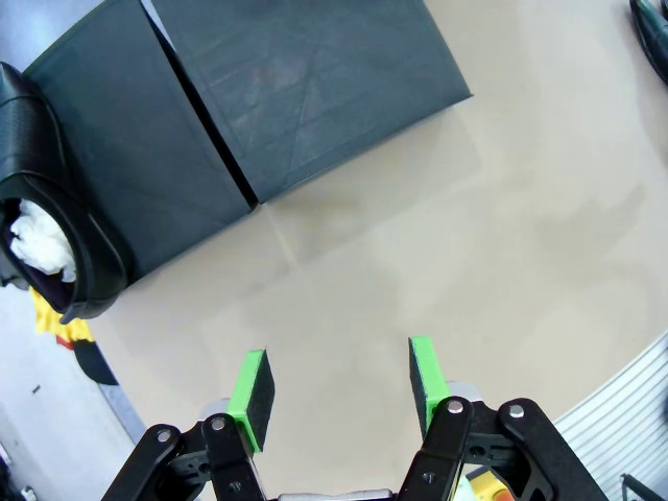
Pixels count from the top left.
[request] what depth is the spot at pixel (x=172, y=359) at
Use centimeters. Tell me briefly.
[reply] The depth is 38.8 cm.
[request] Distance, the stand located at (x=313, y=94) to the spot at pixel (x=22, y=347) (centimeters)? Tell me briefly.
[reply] approx 188.1 cm
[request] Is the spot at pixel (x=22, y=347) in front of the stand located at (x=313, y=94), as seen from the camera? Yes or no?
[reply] no
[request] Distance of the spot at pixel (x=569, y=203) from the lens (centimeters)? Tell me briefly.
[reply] It's roughly 37.2 cm from the lens.
